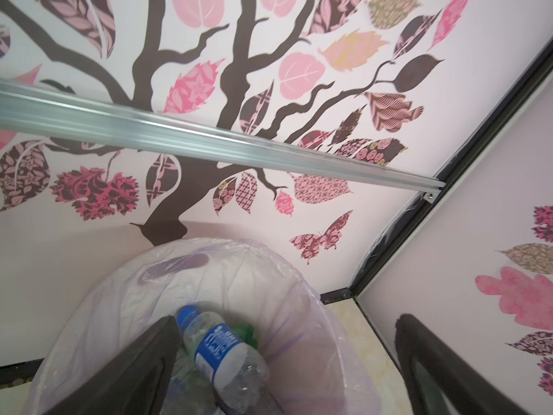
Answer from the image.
Q1. Which of these two is further from the camera: the spot at <111, 273>, the blue-label bottle at pixel <226, 355>? Answer in a sentence.
A1. That's the blue-label bottle at pixel <226, 355>.

Q2. dist the spot at <228, 245> to the blue-label bottle at pixel <226, 355>? Tell me briefly.
A2. ~0.129 m

Q3. Between the spot at <438, 380> and the spot at <228, 245>, which is at greater depth? Tell me briefly.
A3. The spot at <228, 245>, I'd say.

Q4. Camera-to-spot at <356, 395> range? Answer in a sentence.
A4. That's 0.230 m.

Q5. Please tell me the depth of the spot at <75, 138> as seen from the camera. Tell me briefly.
A5. Roughly 0.211 m.

Q6. Estimate how far from the lens the spot at <458, 151> is. Answer in a sentence.
A6. It's 0.566 m away.

Q7. The spot at <510, 138> is how far from the camera? Answer in a sentence.
A7. That's 0.506 m.

